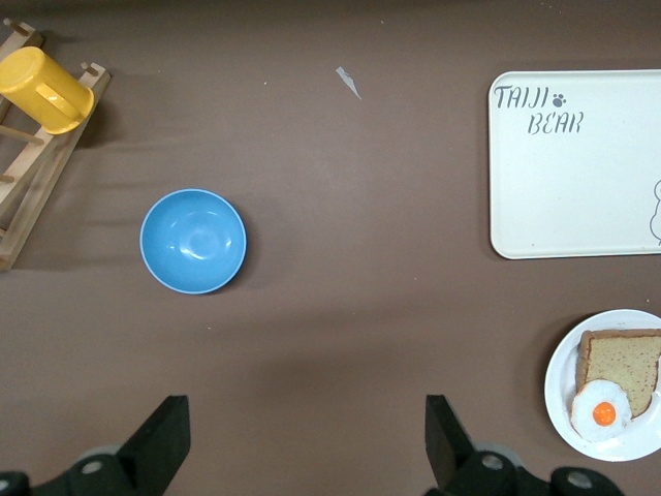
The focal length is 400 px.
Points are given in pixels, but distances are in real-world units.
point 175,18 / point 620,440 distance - 86 cm
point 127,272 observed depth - 56 cm
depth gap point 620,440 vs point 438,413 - 44 cm
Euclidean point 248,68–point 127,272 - 33 cm
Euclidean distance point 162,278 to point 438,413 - 46 cm
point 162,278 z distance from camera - 51 cm
